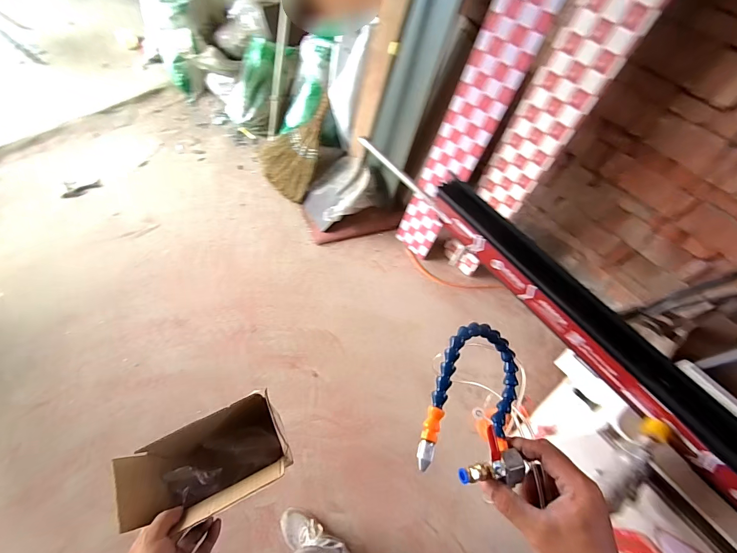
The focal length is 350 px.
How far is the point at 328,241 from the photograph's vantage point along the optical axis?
185.1 cm

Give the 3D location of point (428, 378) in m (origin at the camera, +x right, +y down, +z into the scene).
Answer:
(0.265, 0.447, 1.530)

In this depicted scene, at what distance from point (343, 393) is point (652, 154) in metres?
1.424

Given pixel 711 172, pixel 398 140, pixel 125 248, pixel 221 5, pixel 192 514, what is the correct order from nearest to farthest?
pixel 192 514 < pixel 711 172 < pixel 398 140 < pixel 125 248 < pixel 221 5

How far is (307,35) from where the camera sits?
77.30 inches

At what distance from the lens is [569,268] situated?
1690mm

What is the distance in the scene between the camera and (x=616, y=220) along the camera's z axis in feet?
4.572

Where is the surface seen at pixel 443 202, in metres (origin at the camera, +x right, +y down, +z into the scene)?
(0.198, -0.197, 0.920)

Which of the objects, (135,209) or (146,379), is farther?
(135,209)

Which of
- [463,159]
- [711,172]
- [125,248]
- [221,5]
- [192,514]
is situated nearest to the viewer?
[192,514]

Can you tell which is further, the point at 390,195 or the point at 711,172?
the point at 390,195

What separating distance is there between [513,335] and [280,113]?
1.829m

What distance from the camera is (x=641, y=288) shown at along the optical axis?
148.4 cm

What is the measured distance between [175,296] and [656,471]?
5.862 ft

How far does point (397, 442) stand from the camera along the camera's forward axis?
1.412 metres

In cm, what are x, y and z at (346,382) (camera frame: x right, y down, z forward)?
(-9.5, 46.3, 152.8)

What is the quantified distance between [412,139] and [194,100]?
1.649 metres

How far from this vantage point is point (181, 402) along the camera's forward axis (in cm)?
143.7

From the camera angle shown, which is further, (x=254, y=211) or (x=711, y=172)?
(x=254, y=211)

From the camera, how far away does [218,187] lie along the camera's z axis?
2.020m

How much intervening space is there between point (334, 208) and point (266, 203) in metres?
0.437

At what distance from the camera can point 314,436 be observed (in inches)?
55.46

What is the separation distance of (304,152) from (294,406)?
1372mm
